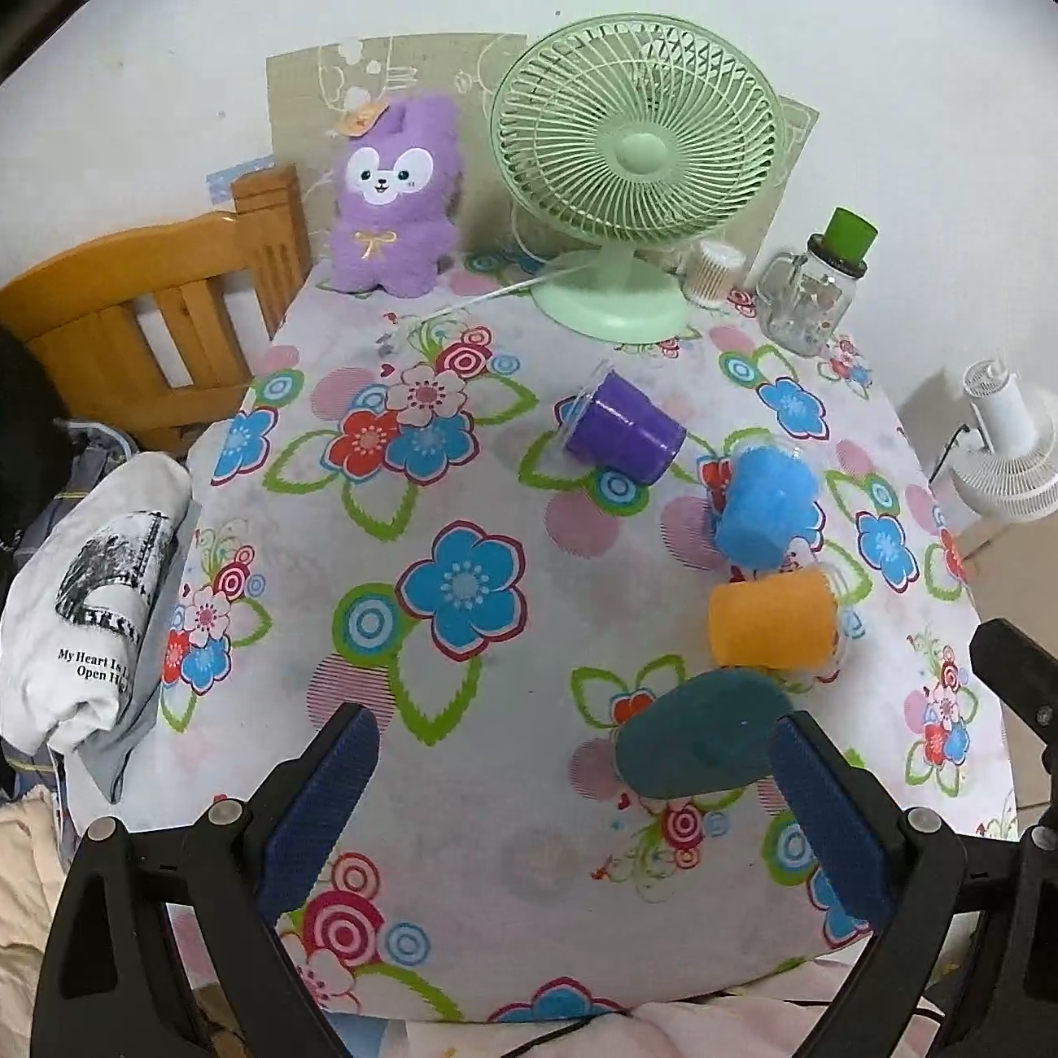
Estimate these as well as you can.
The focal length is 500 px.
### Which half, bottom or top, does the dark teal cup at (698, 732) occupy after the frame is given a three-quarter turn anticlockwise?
bottom

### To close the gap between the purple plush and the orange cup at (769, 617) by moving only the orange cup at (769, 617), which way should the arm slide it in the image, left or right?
left

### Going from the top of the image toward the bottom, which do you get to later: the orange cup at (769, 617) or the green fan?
the orange cup

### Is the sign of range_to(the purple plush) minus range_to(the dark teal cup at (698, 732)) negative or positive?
positive

